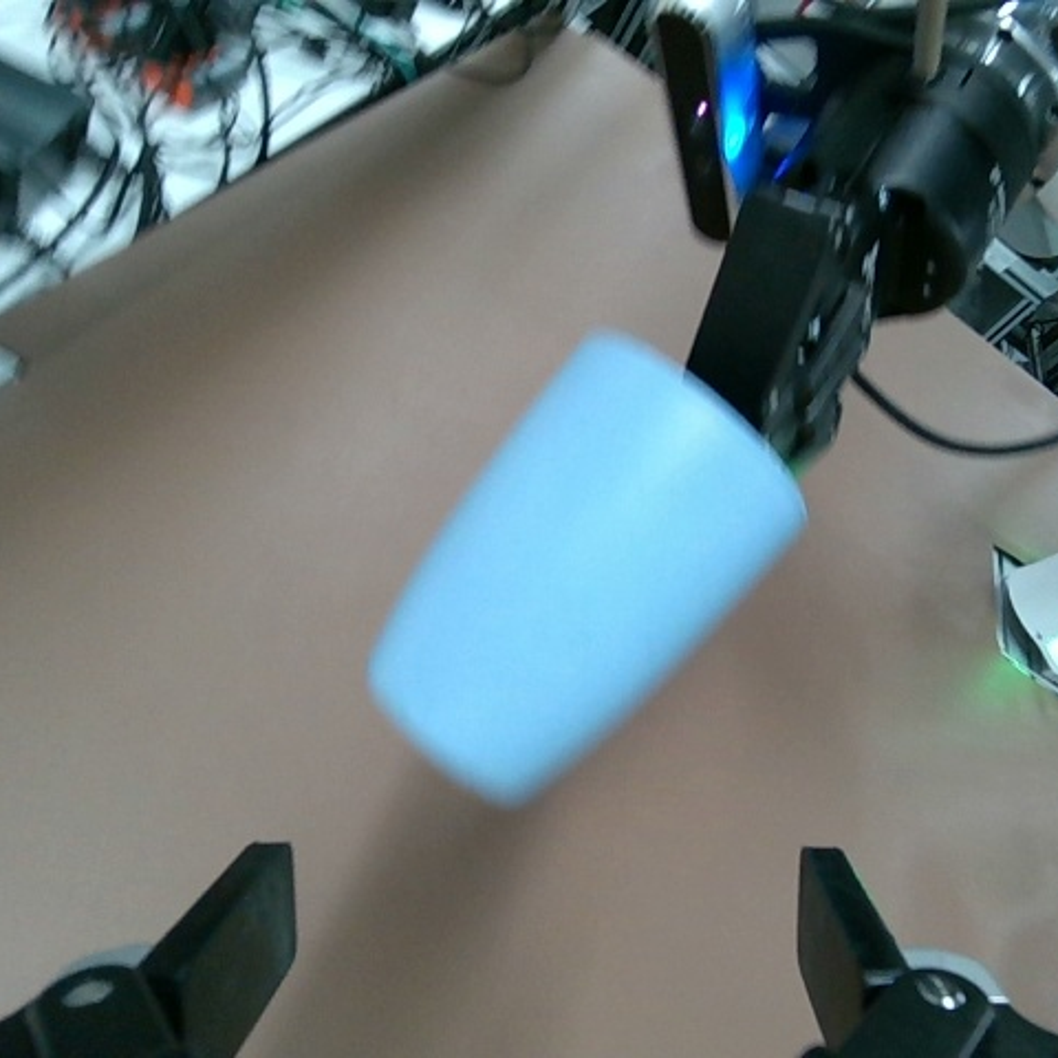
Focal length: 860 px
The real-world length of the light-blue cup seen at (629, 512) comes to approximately 13 cm.
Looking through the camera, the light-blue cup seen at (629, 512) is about 23 cm away.
